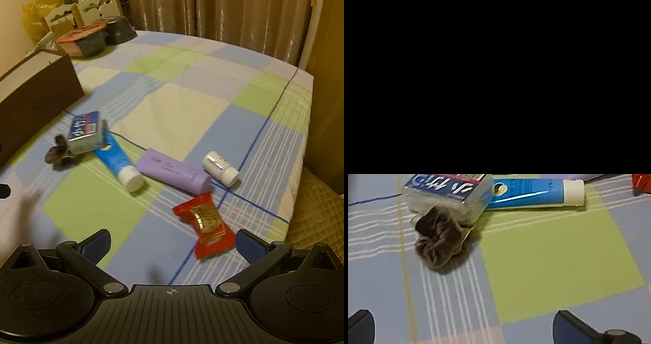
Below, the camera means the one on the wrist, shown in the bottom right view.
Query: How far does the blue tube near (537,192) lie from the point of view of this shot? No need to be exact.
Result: about 34cm
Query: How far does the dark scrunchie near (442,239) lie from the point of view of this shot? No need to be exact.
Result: about 31cm
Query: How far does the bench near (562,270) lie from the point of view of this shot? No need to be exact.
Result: about 31cm
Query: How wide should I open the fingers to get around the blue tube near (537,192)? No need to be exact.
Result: about 3cm
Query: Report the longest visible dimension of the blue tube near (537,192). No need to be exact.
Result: about 10cm
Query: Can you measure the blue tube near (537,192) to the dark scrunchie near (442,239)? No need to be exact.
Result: about 11cm
